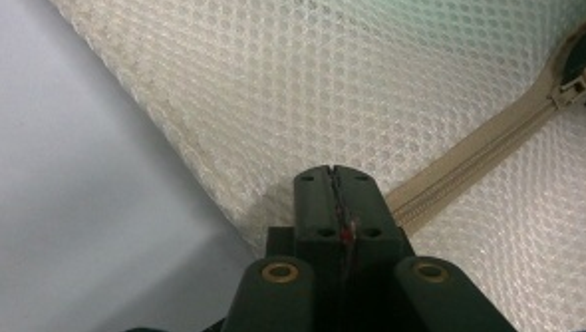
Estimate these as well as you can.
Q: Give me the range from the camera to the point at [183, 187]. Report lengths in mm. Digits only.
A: 110
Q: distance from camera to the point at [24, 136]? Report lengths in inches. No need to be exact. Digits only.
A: 4
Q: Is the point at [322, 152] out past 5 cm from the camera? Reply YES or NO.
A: YES
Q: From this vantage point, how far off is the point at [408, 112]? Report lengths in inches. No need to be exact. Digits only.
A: 5
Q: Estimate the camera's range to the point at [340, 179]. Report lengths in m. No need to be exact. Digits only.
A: 0.09
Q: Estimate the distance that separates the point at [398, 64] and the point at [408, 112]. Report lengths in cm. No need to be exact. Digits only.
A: 2
